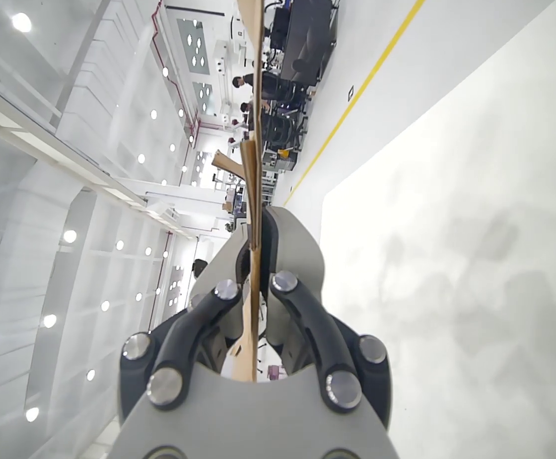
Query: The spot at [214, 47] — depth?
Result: ~5.59 meters
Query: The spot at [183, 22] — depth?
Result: ~5.22 meters
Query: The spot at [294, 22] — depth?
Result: ~2.66 meters
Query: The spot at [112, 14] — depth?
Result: ~3.52 meters
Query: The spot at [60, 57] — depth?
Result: ~3.14 meters
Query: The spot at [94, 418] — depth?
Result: ~4.56 meters
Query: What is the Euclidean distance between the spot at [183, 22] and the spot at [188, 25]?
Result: ~0.14 meters
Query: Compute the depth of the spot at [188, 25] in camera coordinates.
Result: ~5.27 meters
